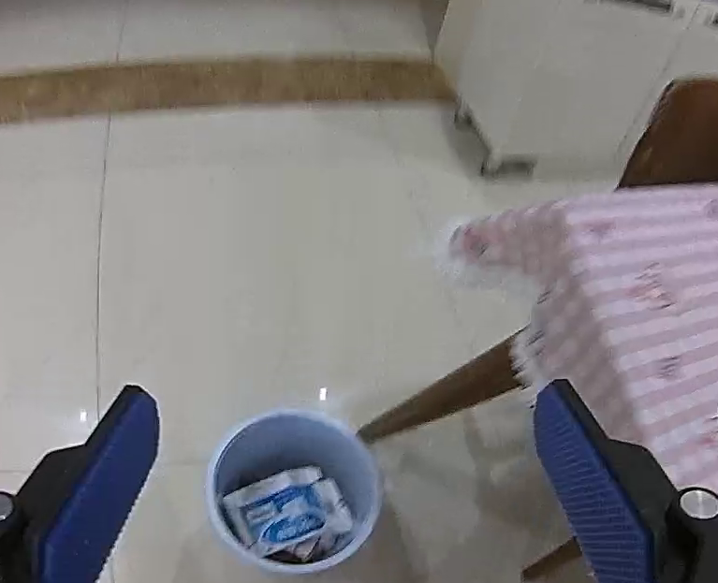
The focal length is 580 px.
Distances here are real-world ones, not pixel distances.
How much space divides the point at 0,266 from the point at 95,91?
655 mm

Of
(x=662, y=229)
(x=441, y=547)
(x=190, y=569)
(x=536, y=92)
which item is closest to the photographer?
(x=662, y=229)

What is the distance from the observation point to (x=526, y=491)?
1.079 m

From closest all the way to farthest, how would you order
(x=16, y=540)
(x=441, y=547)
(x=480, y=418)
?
1. (x=16, y=540)
2. (x=441, y=547)
3. (x=480, y=418)

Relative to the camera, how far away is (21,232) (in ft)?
3.936

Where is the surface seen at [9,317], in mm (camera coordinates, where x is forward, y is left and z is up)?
(1078, 744, -72)

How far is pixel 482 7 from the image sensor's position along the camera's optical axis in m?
1.454

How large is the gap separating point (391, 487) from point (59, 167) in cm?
111.1

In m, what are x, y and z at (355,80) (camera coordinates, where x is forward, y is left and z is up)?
(1.724, 0.010, 0.656)

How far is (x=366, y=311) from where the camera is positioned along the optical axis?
1.261 metres

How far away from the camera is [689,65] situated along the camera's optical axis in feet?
4.361

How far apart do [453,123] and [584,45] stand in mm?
538

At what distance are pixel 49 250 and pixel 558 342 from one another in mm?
1138

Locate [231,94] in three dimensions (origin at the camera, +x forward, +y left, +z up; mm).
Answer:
(1591, 372, 572)

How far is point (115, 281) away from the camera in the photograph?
1183 mm

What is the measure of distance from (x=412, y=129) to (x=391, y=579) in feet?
3.963

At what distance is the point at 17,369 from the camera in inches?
40.26

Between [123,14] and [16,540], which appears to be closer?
[16,540]

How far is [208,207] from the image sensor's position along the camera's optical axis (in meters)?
1.341

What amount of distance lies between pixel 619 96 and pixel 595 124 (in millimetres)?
110

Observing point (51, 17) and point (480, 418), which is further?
point (51, 17)

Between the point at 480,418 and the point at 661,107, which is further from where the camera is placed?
the point at 480,418

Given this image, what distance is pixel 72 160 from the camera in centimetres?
134.8
